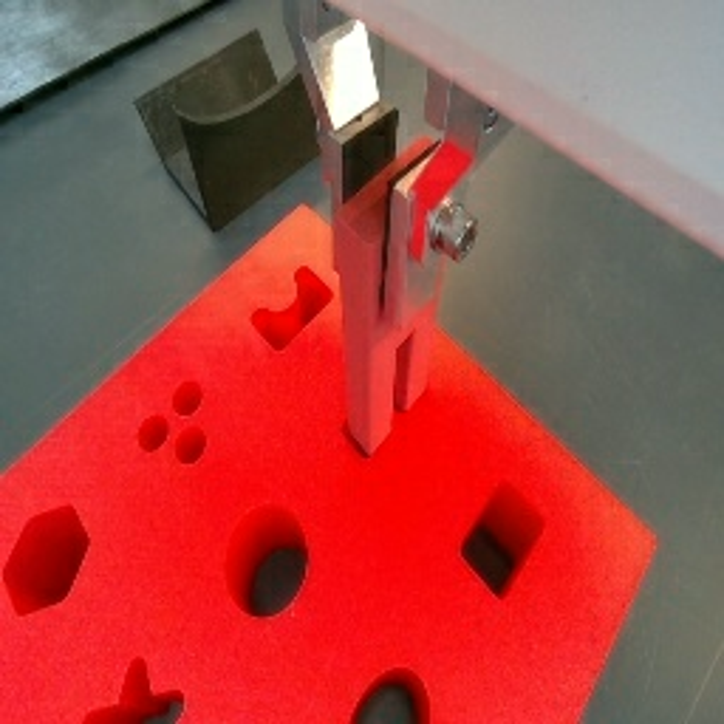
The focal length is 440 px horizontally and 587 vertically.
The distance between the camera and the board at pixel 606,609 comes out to 177 millimetres.
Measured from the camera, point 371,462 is 205 millimetres away.
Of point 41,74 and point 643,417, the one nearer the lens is point 643,417.
